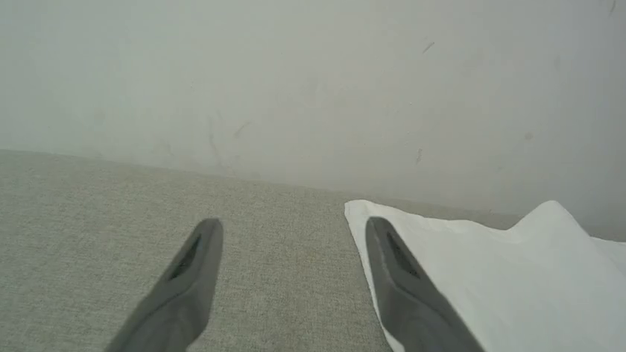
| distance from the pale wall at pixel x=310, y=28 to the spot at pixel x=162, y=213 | 25.1 centimetres |
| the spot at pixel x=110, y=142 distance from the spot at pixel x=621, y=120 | 64.4 centimetres |
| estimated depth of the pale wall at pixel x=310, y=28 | 39.9 centimetres |
